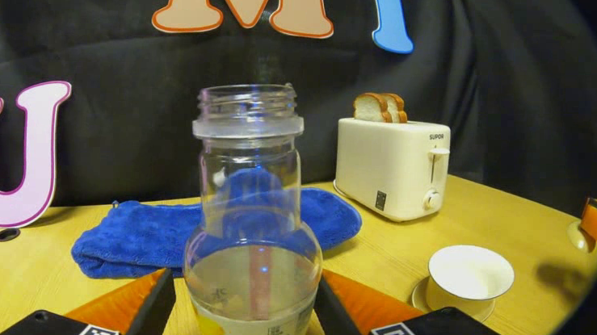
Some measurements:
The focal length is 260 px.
### In this picture, how far from the camera is pixel x=233, y=211?
9.0 cm

### Which one is more distant from the lens: pixel x=153, y=15 or pixel x=285, y=328?
pixel x=153, y=15

### How far back from the lens is pixel x=318, y=69?
49.5 cm

### Estimate depth: pixel x=300, y=323.
10.5 cm

### How far is pixel x=438, y=71 away from pixel x=456, y=98?
9.6 cm

### the camera and pixel x=456, y=98 more than 130 cm apart?
no

### How far away from the viewer does pixel x=438, y=71 sit?
59.0 cm

